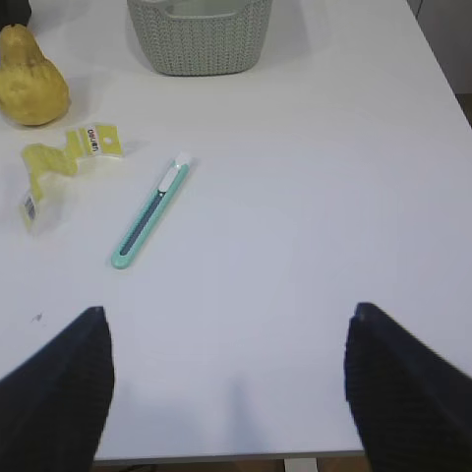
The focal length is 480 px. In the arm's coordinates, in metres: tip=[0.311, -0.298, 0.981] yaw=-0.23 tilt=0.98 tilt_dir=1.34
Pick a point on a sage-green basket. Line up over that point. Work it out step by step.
Sage-green basket: pixel (188, 36)
Where the gripper would land: (222, 438)
Gap right in the image ~ -0.029 m
Gap up in the image ~ 0.362 m
Image right, in the arm's axes = (cos(yaw), sin(yaw)) = (cos(-0.23), sin(-0.23)) = (0.974, -0.228)
Image up, in the arm's axes = (-sin(yaw), cos(yaw)) = (0.228, 0.974)
Move = gap right * image right + gap up * image up = -0.029 * (0.974, -0.228) + 0.362 * (0.228, 0.974) = (0.054, 0.359) m
Target = tip + move = (0.311, -0.298) + (0.054, 0.359) = (0.365, 0.061) m
Length of the move = sqrt(0.054**2 + 0.359**2) = 0.363 m
Lined up to begin with (within 0.02 m)? 0.363 >= 0.02, so no
